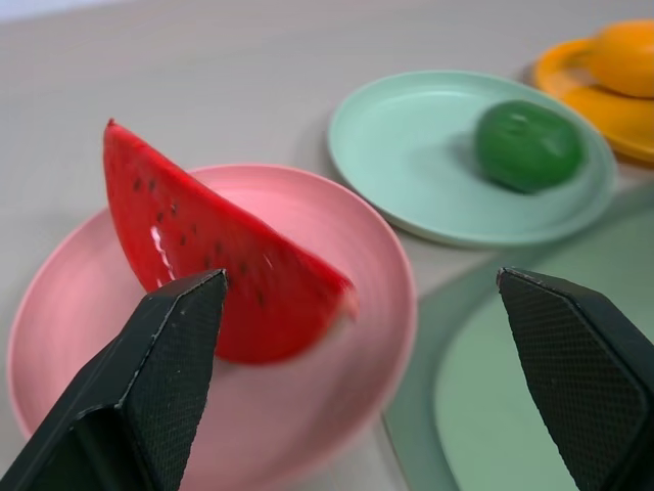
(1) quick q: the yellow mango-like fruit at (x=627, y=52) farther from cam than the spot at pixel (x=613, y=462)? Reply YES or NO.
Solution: YES
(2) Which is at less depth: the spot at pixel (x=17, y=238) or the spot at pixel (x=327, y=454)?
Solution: the spot at pixel (x=327, y=454)
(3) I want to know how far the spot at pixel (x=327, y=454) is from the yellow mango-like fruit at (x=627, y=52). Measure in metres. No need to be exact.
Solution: 0.40 m
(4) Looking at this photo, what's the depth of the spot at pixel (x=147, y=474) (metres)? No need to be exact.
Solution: 0.06 m
